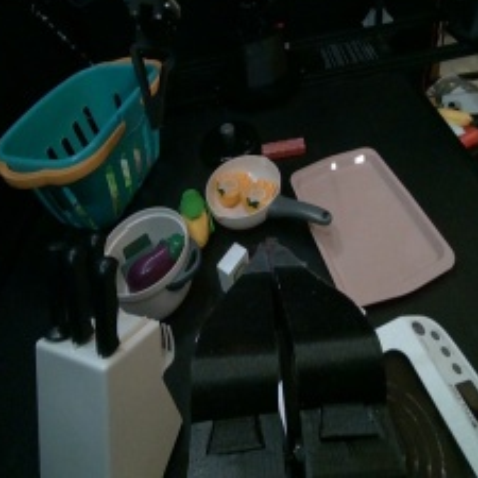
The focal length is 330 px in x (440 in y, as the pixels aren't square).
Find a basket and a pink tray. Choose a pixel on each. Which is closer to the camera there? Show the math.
Basket: pixel (86, 124), depth: about 59.0 cm
Pink tray: pixel (379, 245), depth: about 41.3 cm
Compare the depths: 41.3 < 59.0
Answer: pink tray
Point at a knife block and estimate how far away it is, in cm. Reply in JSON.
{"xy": [115, 417], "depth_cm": 23.2}
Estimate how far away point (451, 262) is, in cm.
37.4
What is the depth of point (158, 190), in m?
0.552
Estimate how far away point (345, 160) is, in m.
0.513
